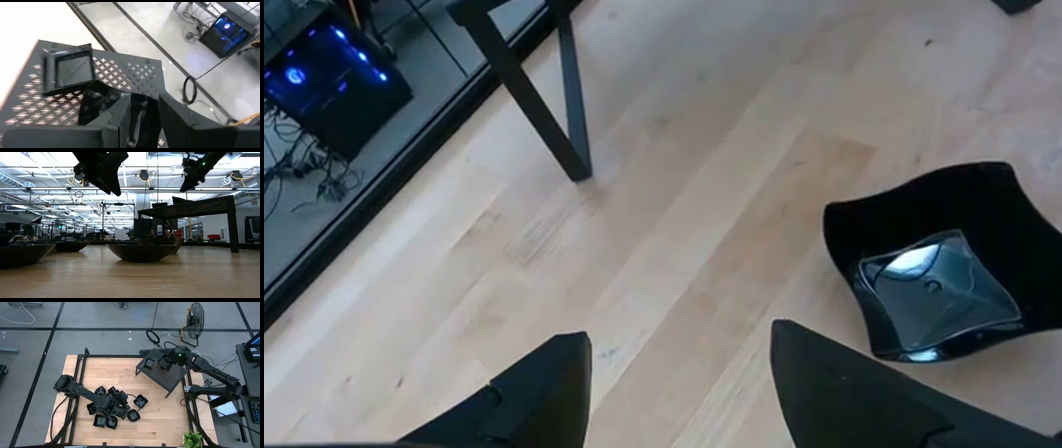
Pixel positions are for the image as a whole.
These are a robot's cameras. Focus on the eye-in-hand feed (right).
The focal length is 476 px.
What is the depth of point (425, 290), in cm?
36.6
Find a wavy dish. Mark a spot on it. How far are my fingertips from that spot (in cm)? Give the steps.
Where the fingertips would meet: pixel (676, 337), depth ≈ 11.0 cm
Wavy dish: pixel (952, 280), depth ≈ 23.7 cm
Forward = object depth - fingertip depth = 23.7 - 11.0 = 12.7 cm
Right of the fingertips ≈ 15.1 cm
Down from the fingertips ≈ -0.6 cm
Distance = √(forward² + right² + down²) = √(12.7² + 15.1² + (-0.6)²) = 19.7 cm
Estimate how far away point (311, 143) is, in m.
2.241
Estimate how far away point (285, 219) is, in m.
2.181
